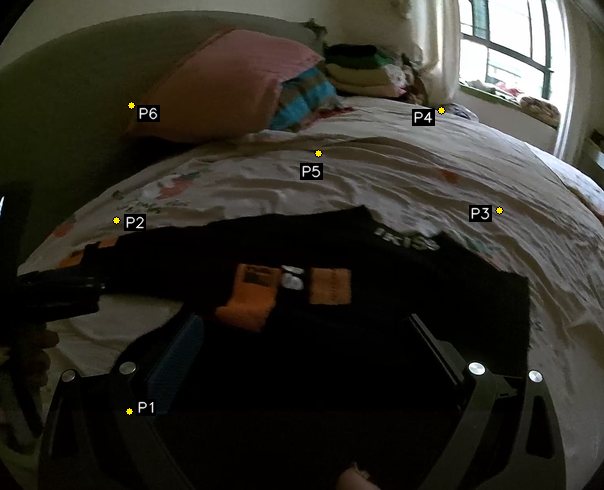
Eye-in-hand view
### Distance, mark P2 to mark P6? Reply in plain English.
Approximately 16.6 inches.

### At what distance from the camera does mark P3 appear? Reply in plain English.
Roughly 13.6 inches from the viewpoint.

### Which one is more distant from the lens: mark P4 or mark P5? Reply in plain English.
Mark P4 is deeper.

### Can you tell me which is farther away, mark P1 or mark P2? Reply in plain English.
Mark P2 sits farther back.

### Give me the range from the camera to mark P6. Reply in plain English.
Roughly 20.0 inches from the viewpoint.

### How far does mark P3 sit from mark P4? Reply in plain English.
About 74.0 inches apart.

